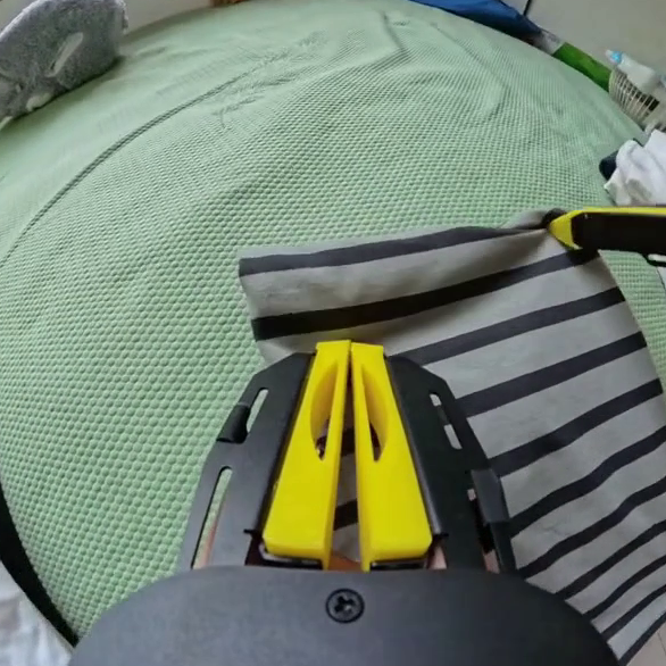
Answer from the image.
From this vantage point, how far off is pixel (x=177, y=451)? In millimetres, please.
136 millimetres.
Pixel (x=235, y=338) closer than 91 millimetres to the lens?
No.
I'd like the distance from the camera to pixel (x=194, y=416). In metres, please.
0.142 metres.
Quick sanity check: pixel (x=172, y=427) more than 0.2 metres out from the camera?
No.
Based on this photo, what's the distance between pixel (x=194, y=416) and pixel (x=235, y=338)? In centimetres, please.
4.4 centimetres.
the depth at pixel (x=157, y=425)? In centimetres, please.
14.0 centimetres.
